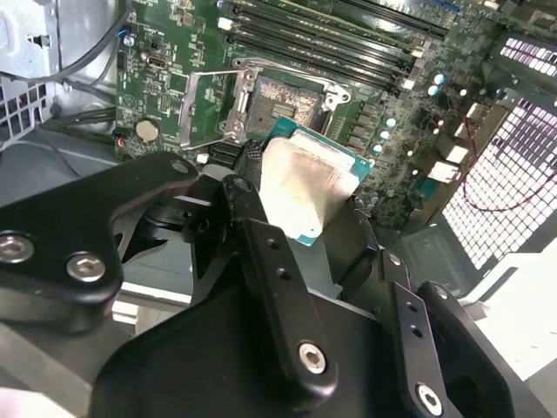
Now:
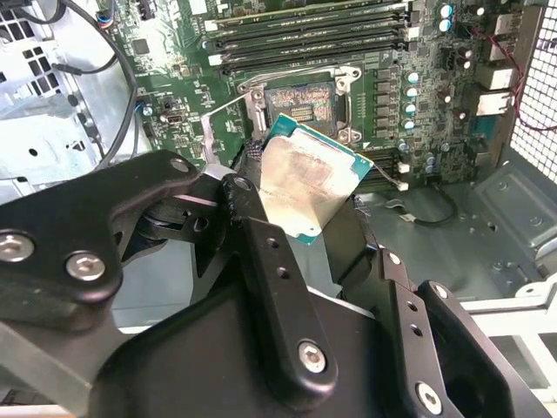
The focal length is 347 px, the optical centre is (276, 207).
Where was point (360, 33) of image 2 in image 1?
[364, 64]
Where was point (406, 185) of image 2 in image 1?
hidden
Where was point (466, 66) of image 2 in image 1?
[434, 132]
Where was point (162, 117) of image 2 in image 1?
[143, 55]
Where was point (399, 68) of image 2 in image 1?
[383, 109]
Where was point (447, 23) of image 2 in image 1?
[435, 90]
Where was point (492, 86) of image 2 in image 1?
[448, 157]
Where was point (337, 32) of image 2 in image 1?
[345, 53]
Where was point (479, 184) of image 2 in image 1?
[406, 235]
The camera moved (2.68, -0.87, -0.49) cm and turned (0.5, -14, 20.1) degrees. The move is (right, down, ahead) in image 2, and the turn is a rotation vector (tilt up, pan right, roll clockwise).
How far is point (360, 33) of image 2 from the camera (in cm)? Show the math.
In image 1: (364, 64)
Lens distortion: small
Corrected for the turn = (364, 64) rotated by (-0.5, 14, -20.1) degrees = (399, 18)
Disparity in x = 399 − 360 = 39 px
Pixels from centre = 399 − 276 = 123 px
Depth = (focal length × move right − pixels from centre × move ahead) ÷ disparity = (347 × 2.68 − 123 × (-0.49)) ÷ 39 = (929.96 − (-60.27)) ÷ 39 = 990.23 ÷ 39 = 25.4 cm
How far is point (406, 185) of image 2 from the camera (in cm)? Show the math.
In image 1: hidden, so can't triangulate
Estimated depth ≈ 32.2 cm
